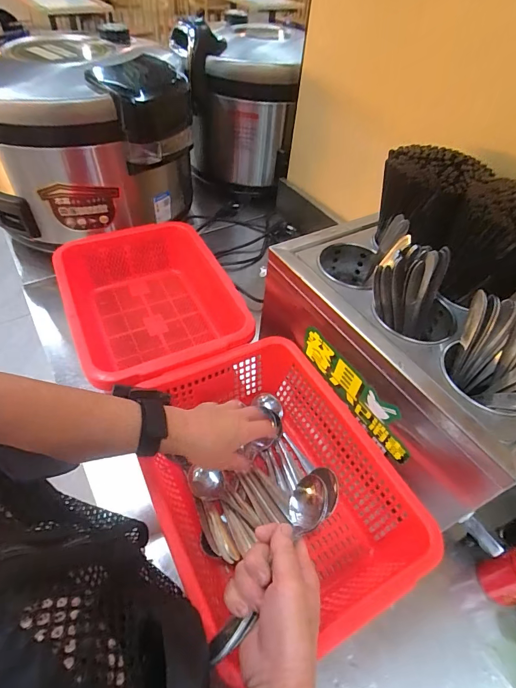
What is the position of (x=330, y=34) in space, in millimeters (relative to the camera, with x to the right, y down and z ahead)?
(126, -542, 666)

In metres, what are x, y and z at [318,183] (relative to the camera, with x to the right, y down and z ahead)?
(0.143, -0.383, 0.905)

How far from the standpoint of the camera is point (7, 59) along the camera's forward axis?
68.3 cm

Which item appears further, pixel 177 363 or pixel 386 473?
pixel 177 363

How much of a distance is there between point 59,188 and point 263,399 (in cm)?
52.6

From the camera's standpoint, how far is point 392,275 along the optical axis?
1.534 ft

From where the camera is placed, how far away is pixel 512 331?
42.7 centimetres

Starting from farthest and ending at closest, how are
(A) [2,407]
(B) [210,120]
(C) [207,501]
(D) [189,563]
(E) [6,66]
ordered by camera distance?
(B) [210,120] → (E) [6,66] → (C) [207,501] → (D) [189,563] → (A) [2,407]

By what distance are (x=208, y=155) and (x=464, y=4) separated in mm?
593

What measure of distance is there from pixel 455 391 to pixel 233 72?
77.3 centimetres

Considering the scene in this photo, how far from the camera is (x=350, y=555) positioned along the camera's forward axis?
0.476 meters

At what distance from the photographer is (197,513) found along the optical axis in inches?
19.18

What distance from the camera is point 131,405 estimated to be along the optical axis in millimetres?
392

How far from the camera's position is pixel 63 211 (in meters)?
0.708

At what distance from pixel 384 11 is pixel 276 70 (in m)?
0.239

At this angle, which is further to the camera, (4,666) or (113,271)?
(113,271)

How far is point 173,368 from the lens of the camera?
0.520 meters

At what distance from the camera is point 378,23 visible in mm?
628

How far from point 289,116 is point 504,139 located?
43.6cm

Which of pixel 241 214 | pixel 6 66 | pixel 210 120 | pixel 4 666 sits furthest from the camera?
pixel 241 214

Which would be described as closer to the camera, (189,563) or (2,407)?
(2,407)

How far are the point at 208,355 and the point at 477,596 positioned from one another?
18.70 inches

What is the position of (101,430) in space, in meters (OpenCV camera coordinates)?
(-0.147, 0.081, 0.352)
